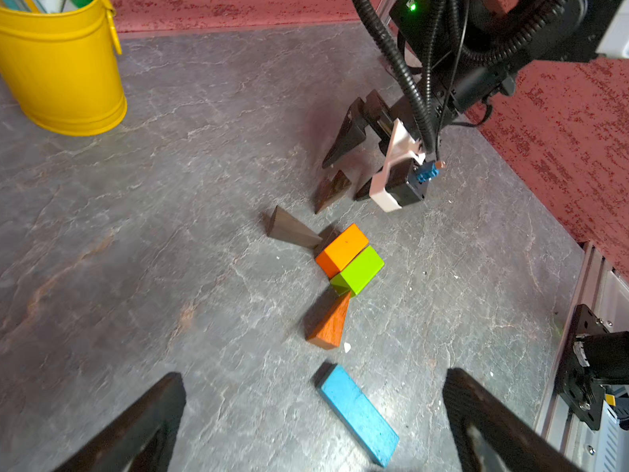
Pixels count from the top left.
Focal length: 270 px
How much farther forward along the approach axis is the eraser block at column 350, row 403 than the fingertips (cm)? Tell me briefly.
Roughly 9.9 cm.

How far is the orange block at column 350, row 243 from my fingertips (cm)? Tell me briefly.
roughly 23.3 cm

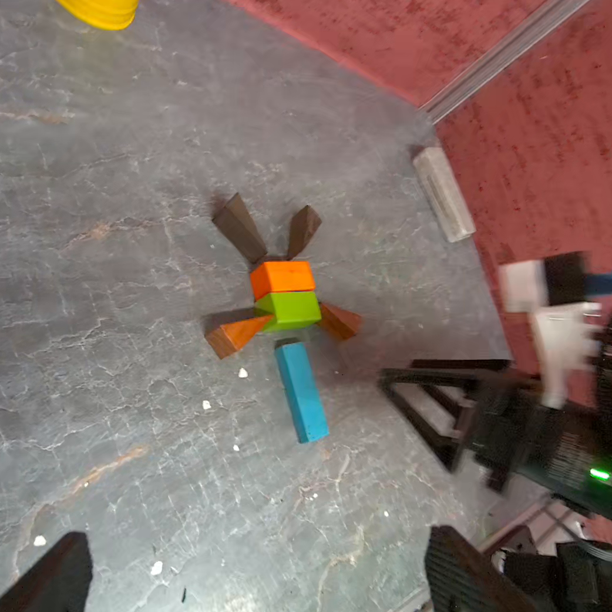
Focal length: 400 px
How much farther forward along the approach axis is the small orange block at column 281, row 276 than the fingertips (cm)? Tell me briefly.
Roughly 31.1 cm.

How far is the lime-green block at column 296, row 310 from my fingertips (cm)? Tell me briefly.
roughly 30.8 cm

